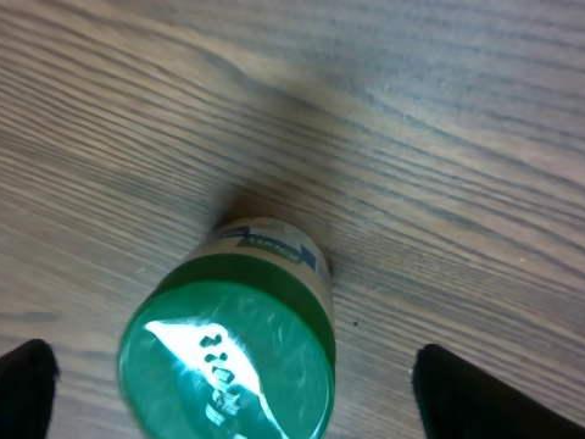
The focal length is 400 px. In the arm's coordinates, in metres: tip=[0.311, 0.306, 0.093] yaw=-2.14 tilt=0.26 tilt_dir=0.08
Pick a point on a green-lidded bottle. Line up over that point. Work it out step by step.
Green-lidded bottle: at (227, 354)
Going straight down, the gripper lands at: (252, 332)
Gap right in the picture ≈ -0.007 m
Gap up in the picture ≈ -0.007 m
Picture right, in the arm's axes = (cos(yaw), sin(yaw)) = (cos(-2.14), sin(-2.14)) = (-0.539, -0.842)
Picture up, in the arm's axes = (-sin(yaw), cos(yaw)) = (0.842, -0.539)
Move = gap right × picture right + gap up × picture up = -0.007 × (-0.539, -0.842) + (-0.007) × (0.842, -0.539) = (-0.002, 0.010) m
New position = tip + move = (0.311, 0.306) + (-0.002, 0.010) = (0.309, 0.316) m
Distance to move = √((-0.002)² + 0.010²) = 0.010 m
Lined up before moving (within 0.02 m)? 0.010 < 0.02, so yes
